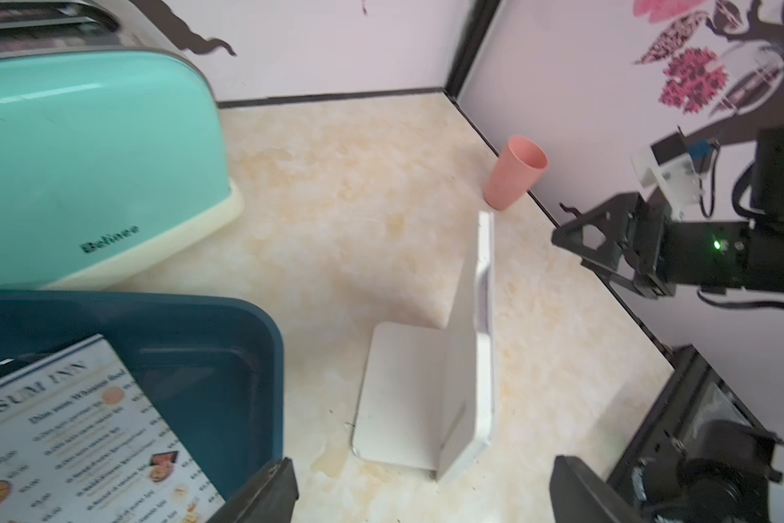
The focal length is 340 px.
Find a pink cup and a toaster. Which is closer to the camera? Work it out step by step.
Pink cup: pixel (521, 165), depth ≈ 53.7 cm
Toaster: pixel (82, 181), depth ≈ 25.7 cm
Depths: 25.7 < 53.7
Answer: toaster
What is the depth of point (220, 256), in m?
0.397
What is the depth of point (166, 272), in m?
0.367
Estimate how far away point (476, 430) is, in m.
0.188
